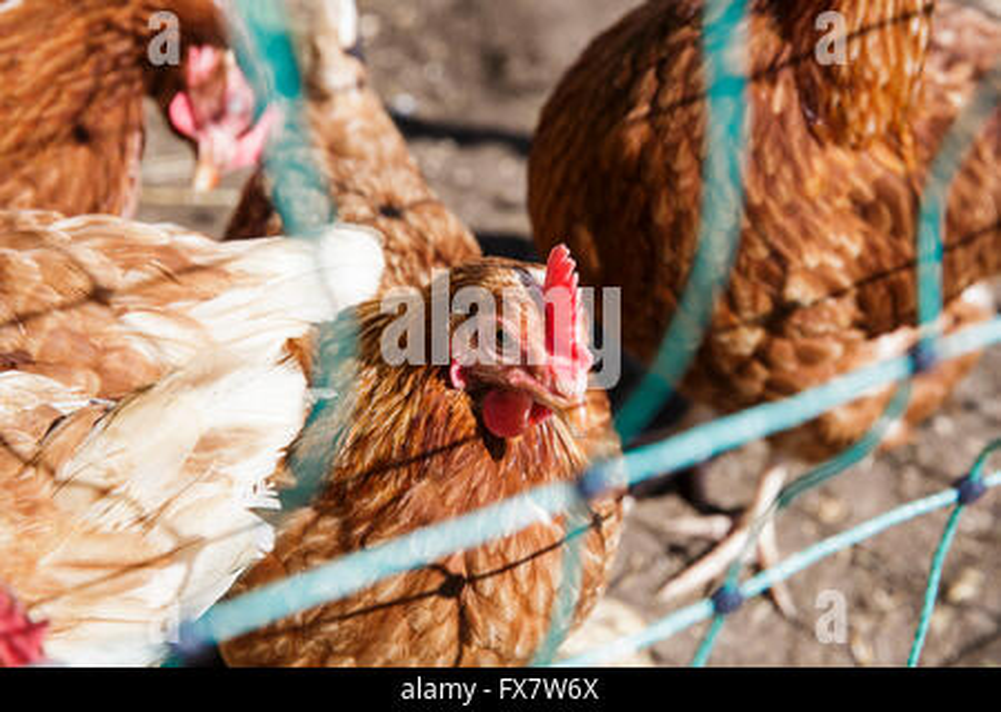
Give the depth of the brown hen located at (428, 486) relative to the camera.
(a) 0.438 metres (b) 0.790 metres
a
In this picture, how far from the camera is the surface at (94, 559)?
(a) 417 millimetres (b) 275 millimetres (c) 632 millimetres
a
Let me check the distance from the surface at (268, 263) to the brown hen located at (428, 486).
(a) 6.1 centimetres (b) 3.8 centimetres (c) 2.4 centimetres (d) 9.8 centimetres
d
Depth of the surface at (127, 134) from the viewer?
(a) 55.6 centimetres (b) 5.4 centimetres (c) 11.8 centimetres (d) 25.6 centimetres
a
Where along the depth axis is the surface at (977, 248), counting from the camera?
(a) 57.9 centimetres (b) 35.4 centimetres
a
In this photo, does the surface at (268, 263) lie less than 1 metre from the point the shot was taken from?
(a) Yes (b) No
a
